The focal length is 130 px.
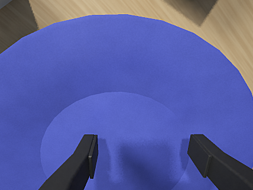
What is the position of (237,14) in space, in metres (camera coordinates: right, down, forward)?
(0.084, -0.061, 0.104)

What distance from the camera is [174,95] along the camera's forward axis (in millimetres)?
113

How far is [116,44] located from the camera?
0.09 meters

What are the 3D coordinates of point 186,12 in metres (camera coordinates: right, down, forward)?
(0.044, -0.061, 0.100)

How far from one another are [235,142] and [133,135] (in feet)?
0.30

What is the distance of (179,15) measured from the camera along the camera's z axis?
0.329ft

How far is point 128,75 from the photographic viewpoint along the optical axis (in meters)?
0.10

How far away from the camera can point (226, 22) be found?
0.344 feet

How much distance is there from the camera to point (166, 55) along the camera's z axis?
9.6cm

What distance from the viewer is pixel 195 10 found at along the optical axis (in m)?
0.10

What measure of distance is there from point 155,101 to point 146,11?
7.0 cm

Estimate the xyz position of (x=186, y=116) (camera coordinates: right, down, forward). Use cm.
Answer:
(5.3, 1.9, 12.3)

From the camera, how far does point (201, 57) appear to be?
96 millimetres

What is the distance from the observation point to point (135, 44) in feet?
0.30
